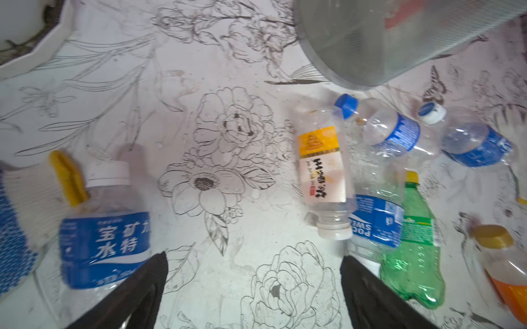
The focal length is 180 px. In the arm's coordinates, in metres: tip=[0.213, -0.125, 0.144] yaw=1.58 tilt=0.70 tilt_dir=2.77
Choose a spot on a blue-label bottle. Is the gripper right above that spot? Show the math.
Blue-label bottle: at (105, 227)
Going straight down, the gripper lands at: (221, 225)
Offset right in the picture ≈ -0.096 m
Offset up in the picture ≈ 0.011 m
Picture right, in the arm's axes = (cos(yaw), sin(yaw)) = (cos(1.58), sin(1.58)) = (-0.009, 1.000)
Picture up, in the arm's axes = (-sin(yaw), cos(yaw)) = (-1.000, -0.009)
Move = offset right × picture right + offset up × picture up = -0.096 × (-0.009, 1.000) + 0.011 × (-1.000, -0.009) = (-0.010, -0.096) m
New position = tip + move = (0.213, -0.125) + (-0.010, -0.096) = (0.203, -0.221) m
Distance to move = √((-0.010)² + (-0.096)²) = 0.097 m
Lined up (within 0.02 m)? 0.097 ≥ 0.02, so no
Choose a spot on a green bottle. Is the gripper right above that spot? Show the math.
Green bottle: at (413, 247)
Going straight down, the gripper lands at: (221, 225)
Offset right in the picture ≈ 0.237 m
Offset up in the picture ≈ -0.029 m
Picture right, in the arm's axes = (cos(yaw), sin(yaw)) = (cos(1.58), sin(1.58)) = (-0.009, 1.000)
Picture up, in the arm's axes = (-sin(yaw), cos(yaw)) = (-1.000, -0.009)
Move = offset right × picture right + offset up × picture up = 0.237 × (-0.009, 1.000) + (-0.029) × (-1.000, -0.009) = (0.027, 0.237) m
New position = tip + move = (0.213, -0.125) + (0.027, 0.237) = (0.240, 0.112) m
Distance to move = √(0.027² + 0.237²) = 0.239 m
Lined up (within 0.02 m)? 0.239 ≥ 0.02, so no
